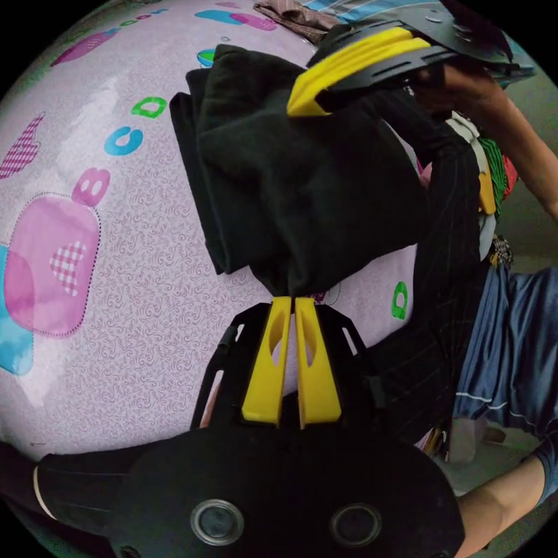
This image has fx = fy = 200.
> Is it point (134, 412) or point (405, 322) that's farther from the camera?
Point (405, 322) is more distant.
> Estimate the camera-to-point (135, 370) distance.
It's roughly 5.9 inches from the lens.
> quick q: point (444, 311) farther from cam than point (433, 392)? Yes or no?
Yes
